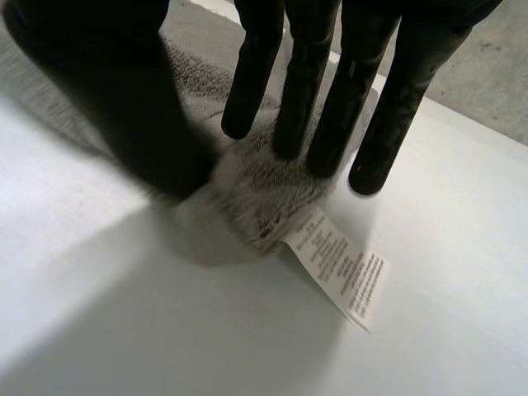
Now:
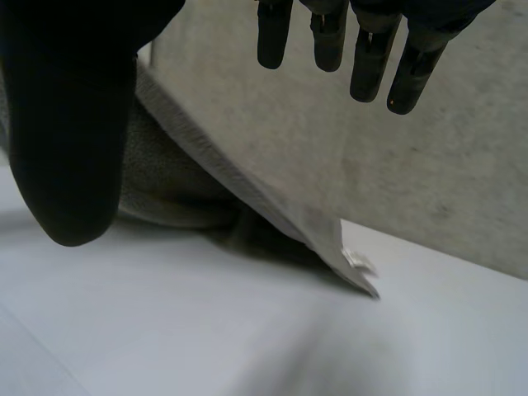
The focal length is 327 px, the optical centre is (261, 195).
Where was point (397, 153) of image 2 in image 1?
out of view
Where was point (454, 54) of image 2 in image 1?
out of view
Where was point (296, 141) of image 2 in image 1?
out of view
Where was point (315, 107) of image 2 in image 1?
out of view
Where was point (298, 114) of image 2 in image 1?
out of view
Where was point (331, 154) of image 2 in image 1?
out of view
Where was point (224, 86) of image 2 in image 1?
out of view
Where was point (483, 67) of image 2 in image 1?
out of view
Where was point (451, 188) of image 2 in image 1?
out of view
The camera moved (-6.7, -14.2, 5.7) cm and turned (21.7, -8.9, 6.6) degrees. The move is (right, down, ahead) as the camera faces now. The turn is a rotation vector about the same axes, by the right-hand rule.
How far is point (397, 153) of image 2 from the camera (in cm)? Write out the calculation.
Same point in image 1: out of view, so can't triangulate
Estimated depth ≈ 59.9 cm
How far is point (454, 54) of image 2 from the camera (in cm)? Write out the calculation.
Same point in image 1: out of view, so can't triangulate
Estimated depth ≈ 52.6 cm
